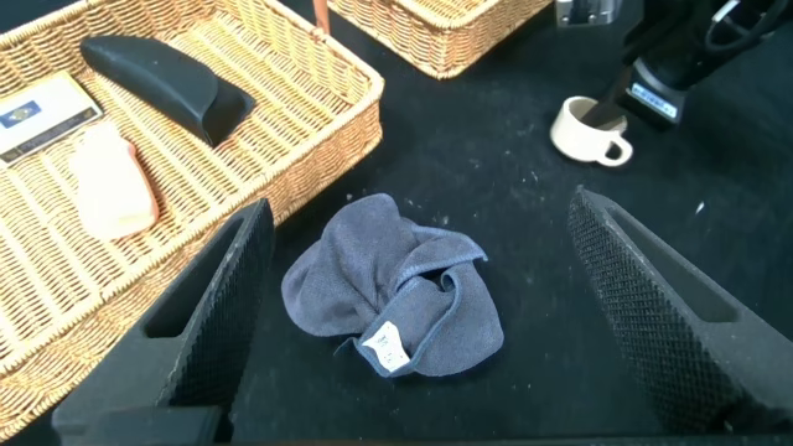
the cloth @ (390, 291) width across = 14.9 centimeters
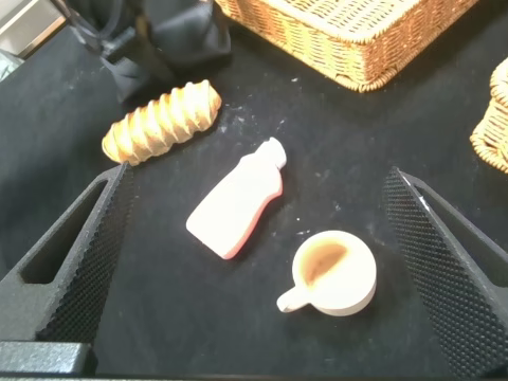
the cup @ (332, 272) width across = 5.7 centimeters
